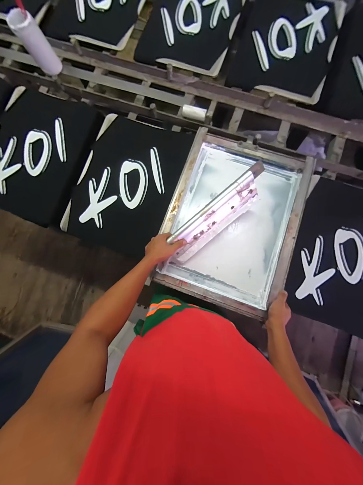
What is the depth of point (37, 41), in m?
0.675
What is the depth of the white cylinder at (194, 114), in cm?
72.6
